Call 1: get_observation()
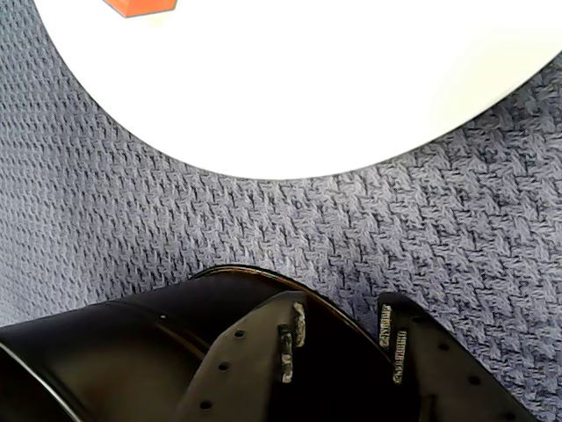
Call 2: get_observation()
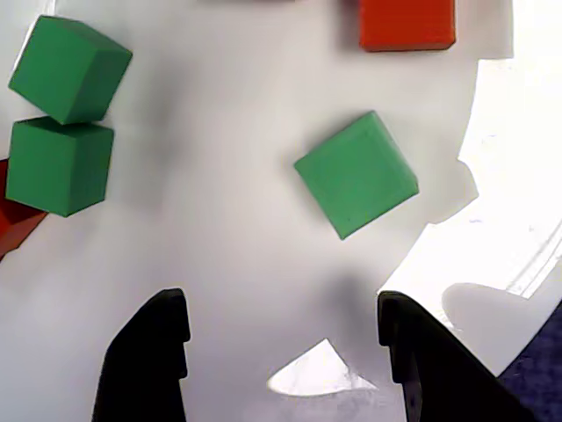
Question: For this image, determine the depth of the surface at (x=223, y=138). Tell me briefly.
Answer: Depth: 13.6 cm.

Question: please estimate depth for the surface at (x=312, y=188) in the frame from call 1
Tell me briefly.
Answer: Somewhere near 17.1 cm.

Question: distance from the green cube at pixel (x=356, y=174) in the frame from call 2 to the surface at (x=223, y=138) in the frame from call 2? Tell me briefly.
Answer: Just about 4.1 cm.

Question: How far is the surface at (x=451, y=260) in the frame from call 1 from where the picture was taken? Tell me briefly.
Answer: 15.0 cm or so.

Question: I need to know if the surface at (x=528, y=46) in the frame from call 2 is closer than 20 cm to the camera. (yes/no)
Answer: yes

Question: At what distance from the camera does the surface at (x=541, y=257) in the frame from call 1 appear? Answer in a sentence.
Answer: Its depth is about 13.1 cm.

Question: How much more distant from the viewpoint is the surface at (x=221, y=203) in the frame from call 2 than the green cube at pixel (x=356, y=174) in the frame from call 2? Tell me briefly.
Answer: By about 2.1 cm.

